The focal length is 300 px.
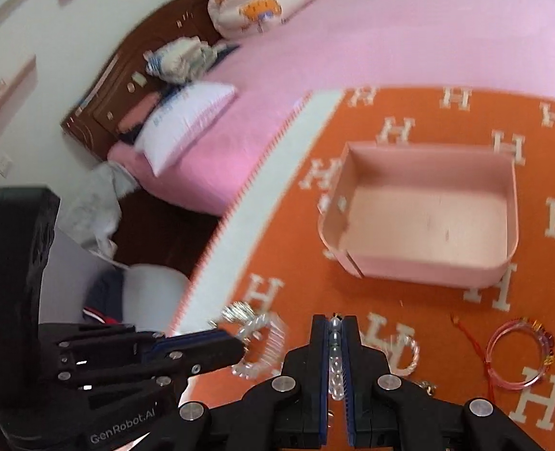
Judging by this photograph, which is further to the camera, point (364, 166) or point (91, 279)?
point (91, 279)

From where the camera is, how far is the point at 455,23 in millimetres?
686

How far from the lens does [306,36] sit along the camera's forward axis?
1.109m

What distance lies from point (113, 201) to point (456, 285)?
4.400 feet

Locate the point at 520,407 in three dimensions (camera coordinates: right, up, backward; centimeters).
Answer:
(17.1, -13.2, -12.9)

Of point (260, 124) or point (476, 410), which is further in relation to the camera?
point (260, 124)

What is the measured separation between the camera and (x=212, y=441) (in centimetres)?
6.1

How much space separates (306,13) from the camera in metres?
1.399

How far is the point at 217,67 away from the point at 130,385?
166.3 cm

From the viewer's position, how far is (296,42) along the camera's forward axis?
110.7cm

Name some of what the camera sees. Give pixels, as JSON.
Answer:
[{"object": "bead strand", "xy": [336, 356]}, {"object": "pink cord bangle", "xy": [519, 351]}]

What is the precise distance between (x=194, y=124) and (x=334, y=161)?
710 millimetres

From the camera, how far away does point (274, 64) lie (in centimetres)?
104.1

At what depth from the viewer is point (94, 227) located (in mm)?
1073

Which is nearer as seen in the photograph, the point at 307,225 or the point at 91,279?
the point at 307,225

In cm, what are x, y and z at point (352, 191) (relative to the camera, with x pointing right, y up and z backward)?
(7.9, 3.7, -30.7)

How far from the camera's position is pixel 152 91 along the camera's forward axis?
1.519m

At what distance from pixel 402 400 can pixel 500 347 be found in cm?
17.4
